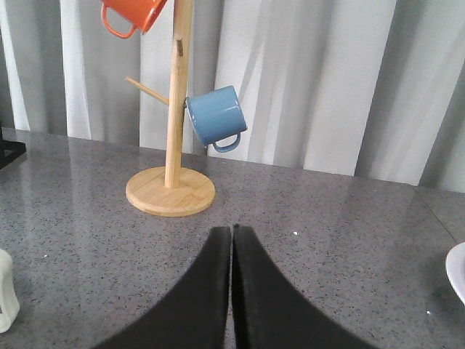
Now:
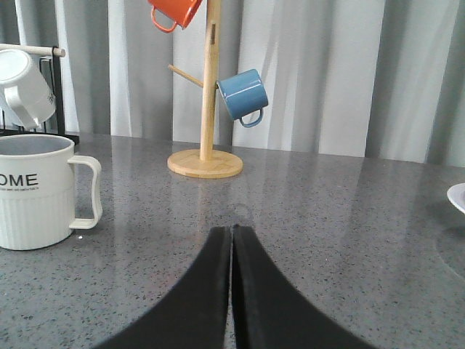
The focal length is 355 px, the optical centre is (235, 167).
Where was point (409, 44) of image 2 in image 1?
[417, 55]
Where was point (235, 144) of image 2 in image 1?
[210, 154]
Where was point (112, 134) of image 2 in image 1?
[69, 134]
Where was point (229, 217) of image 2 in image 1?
hidden
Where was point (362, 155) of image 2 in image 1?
[351, 174]
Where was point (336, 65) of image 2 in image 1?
[330, 74]
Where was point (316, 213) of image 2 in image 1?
[293, 281]
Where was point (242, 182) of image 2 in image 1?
[211, 223]
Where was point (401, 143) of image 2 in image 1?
[396, 163]
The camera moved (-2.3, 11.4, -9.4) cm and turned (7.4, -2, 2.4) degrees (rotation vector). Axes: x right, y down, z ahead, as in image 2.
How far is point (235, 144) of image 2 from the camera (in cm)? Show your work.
Match in image 1: (210, 154)
Lens distortion: small
Corrected for the turn = (210, 154) rotated by (-7.4, 2, -2.4) degrees = (223, 201)
Parallax in y = 201 − 144 = 57 px
Pixels from centre = 201 − 167 = 34 px
Depth = (focal length × move down − pixels from centre × move ahead) ÷ parallax = (355 × 11.4 − 34 × (-9.4)) ÷ 57 = (4047 − (-319.6)) ÷ 57 = 4366.6 ÷ 57 = 76.6 cm
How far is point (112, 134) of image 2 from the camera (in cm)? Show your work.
Match in image 1: (69, 134)
Lens distortion: small
Corrected for the turn = (69, 134) rotated by (-7.4, 2, -2.4) degrees = (84, 187)
Parallax in y = 187 − 134 = 53 px
Pixels from centre = 187 − 167 = 20 px
Depth = (focal length × move down − pixels from centre × move ahead) ÷ parallax = (355 × 11.4 − 20 × (-9.4)) ÷ 53 = (4047 − (-188)) ÷ 53 = 4235 ÷ 53 = 79.9 cm
